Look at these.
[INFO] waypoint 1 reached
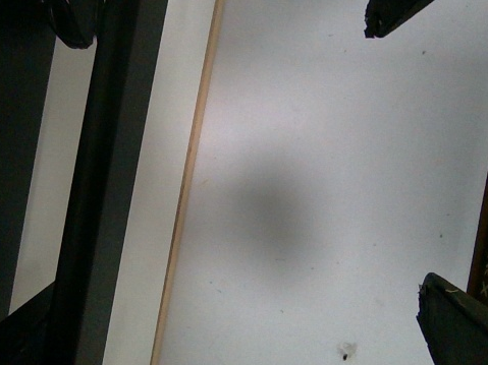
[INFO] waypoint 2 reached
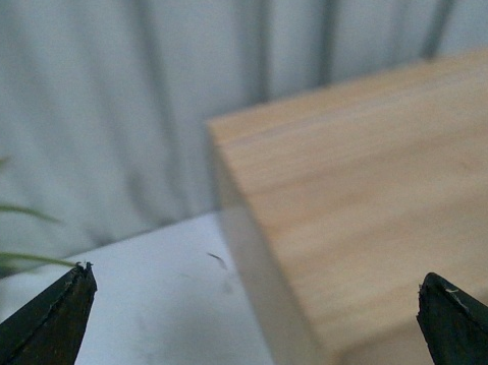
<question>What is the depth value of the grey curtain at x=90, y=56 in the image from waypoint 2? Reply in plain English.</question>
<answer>Around 38.4 centimeters.</answer>
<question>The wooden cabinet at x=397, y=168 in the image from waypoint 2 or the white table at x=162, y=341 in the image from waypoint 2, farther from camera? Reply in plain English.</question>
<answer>The white table sits farther back.</answer>
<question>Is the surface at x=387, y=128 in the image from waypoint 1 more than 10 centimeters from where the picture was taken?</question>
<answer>Yes.</answer>
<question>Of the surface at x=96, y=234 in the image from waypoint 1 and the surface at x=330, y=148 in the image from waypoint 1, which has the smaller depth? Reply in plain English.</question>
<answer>The surface at x=96, y=234 in the image from waypoint 1 is the nearer one.</answer>
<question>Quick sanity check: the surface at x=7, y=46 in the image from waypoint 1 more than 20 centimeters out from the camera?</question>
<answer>No.</answer>
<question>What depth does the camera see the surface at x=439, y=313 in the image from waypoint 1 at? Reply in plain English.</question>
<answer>Close to 9.6 centimeters.</answer>
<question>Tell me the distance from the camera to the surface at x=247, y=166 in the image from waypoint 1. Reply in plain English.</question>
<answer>Maybe 22.8 centimeters.</answer>
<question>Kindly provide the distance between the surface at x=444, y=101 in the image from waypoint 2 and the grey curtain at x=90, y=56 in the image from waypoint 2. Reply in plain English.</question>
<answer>It comes to 35.5 centimeters.</answer>
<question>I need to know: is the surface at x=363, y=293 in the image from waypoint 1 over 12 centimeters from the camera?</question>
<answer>Yes.</answer>
